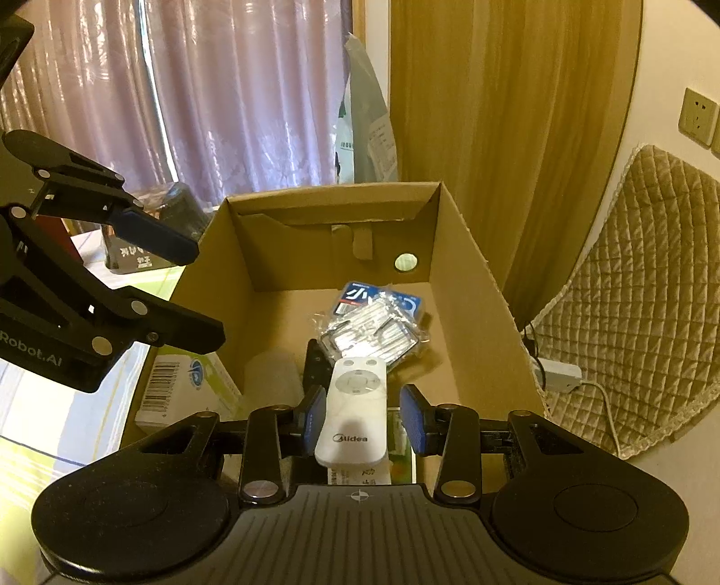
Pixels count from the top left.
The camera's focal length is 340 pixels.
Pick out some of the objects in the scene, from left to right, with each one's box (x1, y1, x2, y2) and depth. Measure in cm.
clear plastic packet: [102, 182, 212, 274], 39.3 cm
cardboard box: [135, 346, 249, 433], 16.1 cm
purple curtain: [144, 0, 343, 204], 106.4 cm
cardboard box: [171, 183, 543, 420], 35.0 cm
clear plastic packet: [316, 290, 429, 371], 29.0 cm
white power strip: [531, 358, 583, 393], 58.3 cm

